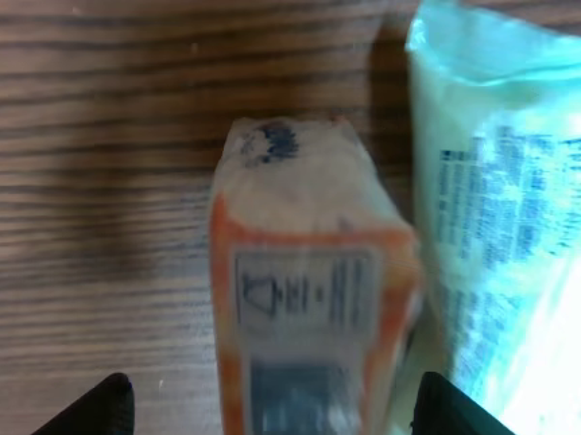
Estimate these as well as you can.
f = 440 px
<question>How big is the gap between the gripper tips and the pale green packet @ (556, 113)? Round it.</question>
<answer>8 cm</answer>
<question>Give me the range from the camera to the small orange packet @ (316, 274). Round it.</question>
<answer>6 cm</answer>
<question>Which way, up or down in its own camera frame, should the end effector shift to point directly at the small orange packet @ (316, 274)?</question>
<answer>up</answer>
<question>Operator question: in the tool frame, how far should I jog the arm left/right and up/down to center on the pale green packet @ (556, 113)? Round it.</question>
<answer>5 cm to the right, 6 cm up</answer>
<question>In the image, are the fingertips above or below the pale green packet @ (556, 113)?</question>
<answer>below</answer>
